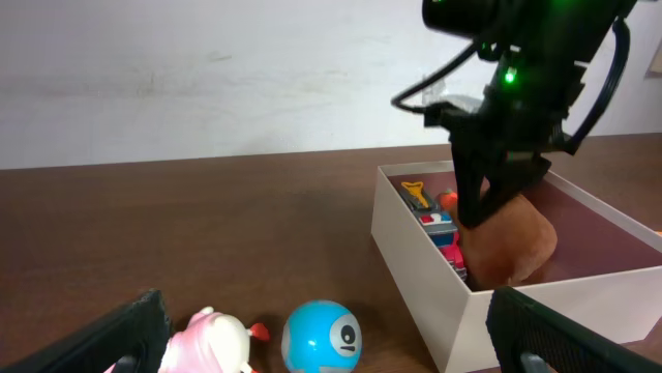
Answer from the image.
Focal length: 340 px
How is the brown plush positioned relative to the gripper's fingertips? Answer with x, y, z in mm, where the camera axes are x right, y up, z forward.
(174, -23, 231)
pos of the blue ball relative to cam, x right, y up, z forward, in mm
(-7, -105, 223)
